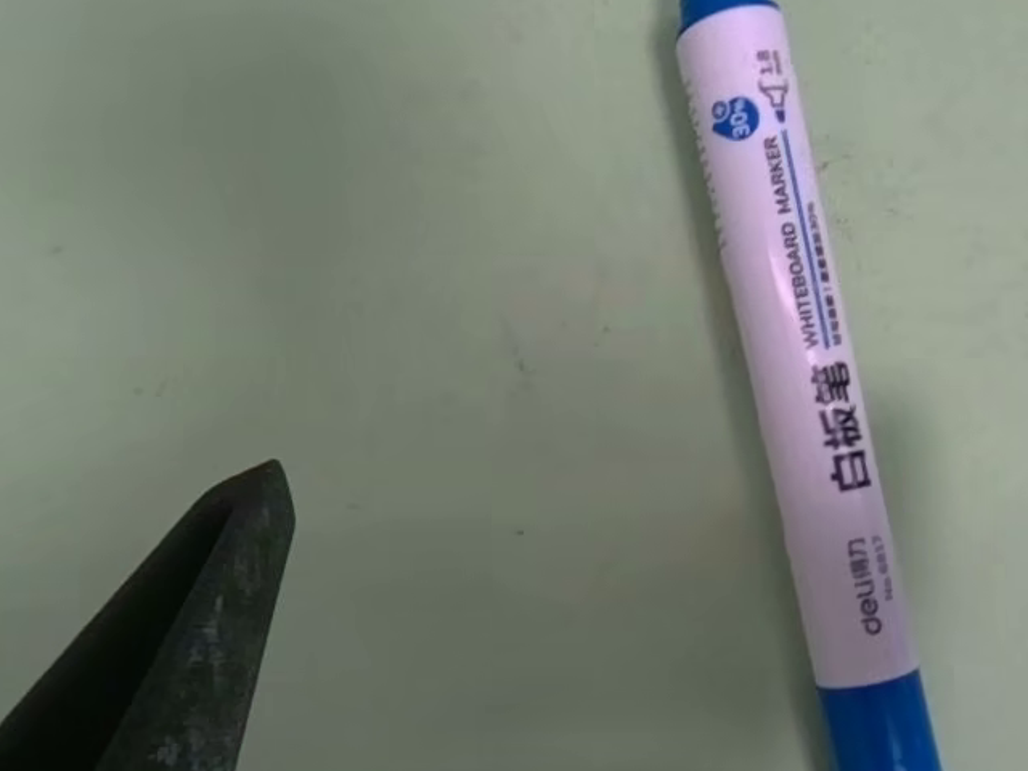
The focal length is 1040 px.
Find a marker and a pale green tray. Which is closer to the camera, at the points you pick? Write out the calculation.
Marker: at (747, 121), depth ≈ 14.9 cm
Pale green tray: at (61, 225), depth ≈ 17.4 cm
Comparison: 14.9 < 17.4
Closer: marker
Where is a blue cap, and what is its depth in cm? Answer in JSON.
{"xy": [884, 747], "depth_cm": 15.2}
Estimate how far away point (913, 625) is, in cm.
16.5
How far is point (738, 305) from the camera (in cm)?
15.4
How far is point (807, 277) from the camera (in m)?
0.149
